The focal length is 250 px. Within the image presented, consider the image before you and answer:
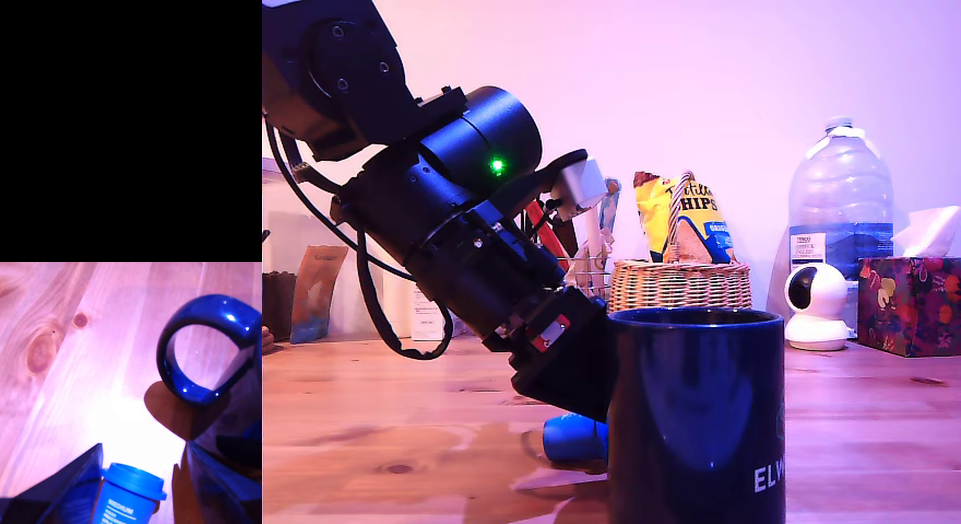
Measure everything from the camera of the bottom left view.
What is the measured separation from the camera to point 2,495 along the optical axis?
0.14m

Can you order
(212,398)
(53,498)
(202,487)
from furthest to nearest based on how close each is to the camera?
(212,398), (202,487), (53,498)

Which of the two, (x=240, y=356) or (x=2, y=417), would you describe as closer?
(x=240, y=356)

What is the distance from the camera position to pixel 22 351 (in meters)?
0.18

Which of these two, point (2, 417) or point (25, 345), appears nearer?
point (2, 417)

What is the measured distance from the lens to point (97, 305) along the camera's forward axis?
0.675 feet

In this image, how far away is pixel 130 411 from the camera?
0.17 m

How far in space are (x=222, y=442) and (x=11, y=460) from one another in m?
0.12

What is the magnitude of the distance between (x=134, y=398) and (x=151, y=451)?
3.8cm

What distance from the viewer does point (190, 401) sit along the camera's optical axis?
15.8 cm

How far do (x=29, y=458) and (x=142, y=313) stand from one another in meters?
0.14

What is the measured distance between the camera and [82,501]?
100 mm

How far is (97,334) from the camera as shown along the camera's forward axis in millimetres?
194

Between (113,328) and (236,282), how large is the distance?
0.12 metres

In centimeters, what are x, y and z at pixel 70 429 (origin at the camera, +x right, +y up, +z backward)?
(-4.0, -2.4, -16.2)

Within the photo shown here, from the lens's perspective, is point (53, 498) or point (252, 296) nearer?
point (53, 498)

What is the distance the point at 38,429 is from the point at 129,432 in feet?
0.19

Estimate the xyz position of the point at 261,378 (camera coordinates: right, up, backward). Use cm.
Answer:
(4.0, 0.4, -7.6)

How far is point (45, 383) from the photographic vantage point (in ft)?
0.57

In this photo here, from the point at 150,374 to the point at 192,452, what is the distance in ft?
0.26

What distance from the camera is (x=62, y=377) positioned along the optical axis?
0.18 metres

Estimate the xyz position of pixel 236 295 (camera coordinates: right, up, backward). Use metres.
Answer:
(0.092, 0.085, -0.217)

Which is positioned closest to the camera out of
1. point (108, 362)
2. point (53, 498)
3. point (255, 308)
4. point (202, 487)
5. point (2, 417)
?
point (53, 498)
